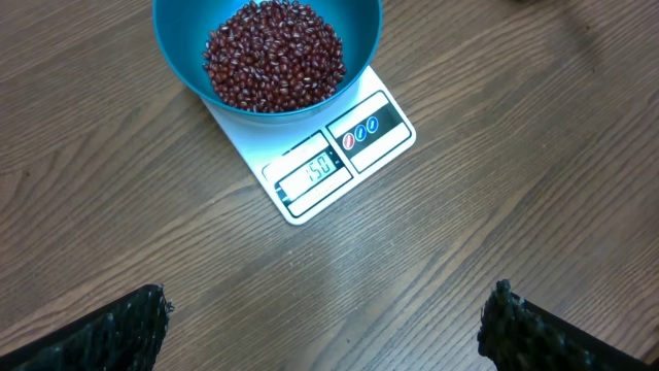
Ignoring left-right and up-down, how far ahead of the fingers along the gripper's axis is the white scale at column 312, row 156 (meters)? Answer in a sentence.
The along-axis distance from the fingertips to the white scale at column 312, row 156 works out to 0.222 meters.
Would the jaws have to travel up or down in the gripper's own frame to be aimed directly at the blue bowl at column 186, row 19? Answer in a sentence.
To aim directly at the blue bowl at column 186, row 19, the end effector must shift, in its own frame, up.
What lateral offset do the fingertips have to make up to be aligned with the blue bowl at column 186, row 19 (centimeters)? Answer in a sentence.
The left/right gap between the gripper fingers and the blue bowl at column 186, row 19 measures 11.7 centimeters left.
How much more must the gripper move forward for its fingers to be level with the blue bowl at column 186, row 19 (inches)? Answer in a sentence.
Depth-wise, along the approach, the blue bowl at column 186, row 19 lies in front of the fingers by 9.1 inches.
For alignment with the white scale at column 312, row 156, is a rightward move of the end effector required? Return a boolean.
false
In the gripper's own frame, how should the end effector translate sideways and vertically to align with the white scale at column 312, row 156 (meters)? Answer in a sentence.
The in-plane displacement from the gripper axis to the white scale at column 312, row 156 amounts to 0.016 meters left and 0.040 meters down.
